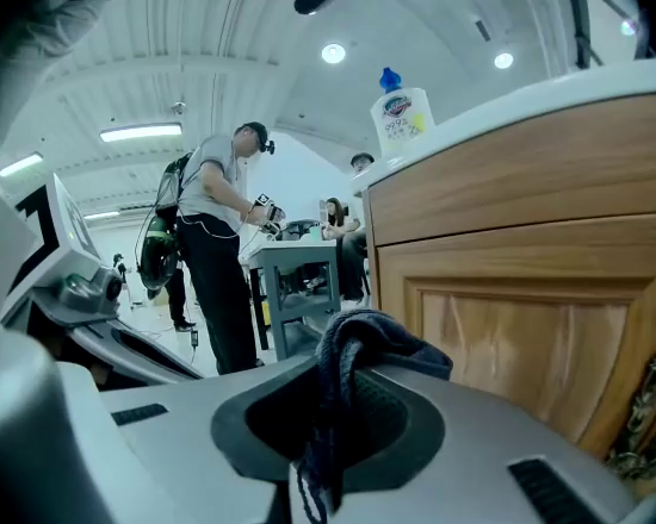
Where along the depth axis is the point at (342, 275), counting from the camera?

About 117.5 cm.

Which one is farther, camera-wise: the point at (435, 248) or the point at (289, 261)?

The point at (289, 261).

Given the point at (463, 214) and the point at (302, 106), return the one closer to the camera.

The point at (463, 214).

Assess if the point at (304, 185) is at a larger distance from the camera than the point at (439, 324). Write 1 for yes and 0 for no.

1

